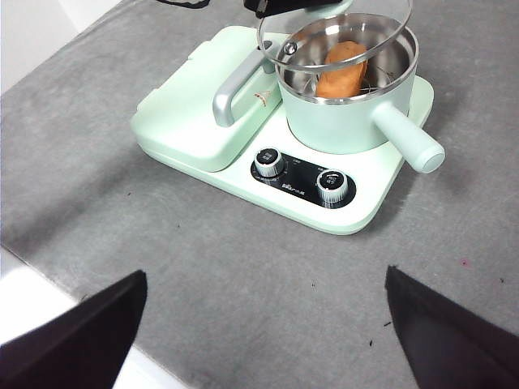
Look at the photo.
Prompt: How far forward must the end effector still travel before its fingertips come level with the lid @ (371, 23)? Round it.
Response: 36 cm from the fingertips.

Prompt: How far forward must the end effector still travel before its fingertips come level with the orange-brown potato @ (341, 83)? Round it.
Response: 31 cm from the fingertips.

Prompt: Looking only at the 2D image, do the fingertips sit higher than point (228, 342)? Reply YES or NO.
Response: YES.

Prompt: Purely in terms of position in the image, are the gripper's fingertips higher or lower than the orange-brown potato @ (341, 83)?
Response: In the image, the gripper's fingertips appear lower than the orange-brown potato @ (341, 83).

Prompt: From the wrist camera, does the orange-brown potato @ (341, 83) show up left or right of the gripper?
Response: I'd say right.

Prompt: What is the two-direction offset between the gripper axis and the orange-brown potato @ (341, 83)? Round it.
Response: It's 8 cm right and 4 cm up.

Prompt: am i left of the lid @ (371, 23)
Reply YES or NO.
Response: YES

